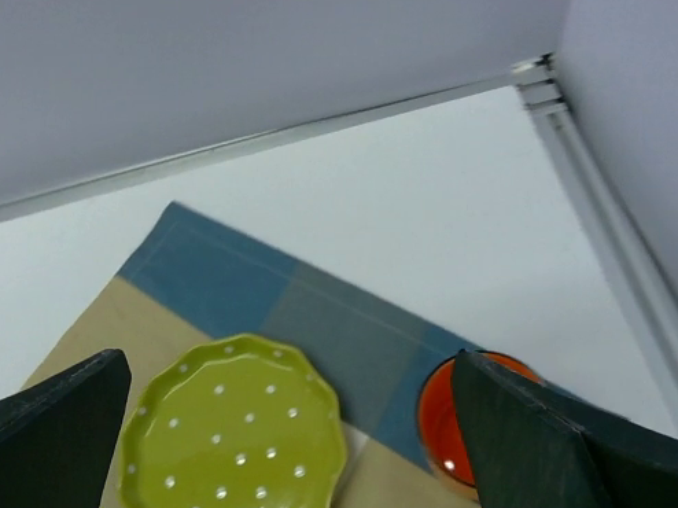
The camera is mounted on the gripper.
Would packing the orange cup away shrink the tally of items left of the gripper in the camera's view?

no

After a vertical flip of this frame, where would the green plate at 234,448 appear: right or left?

left

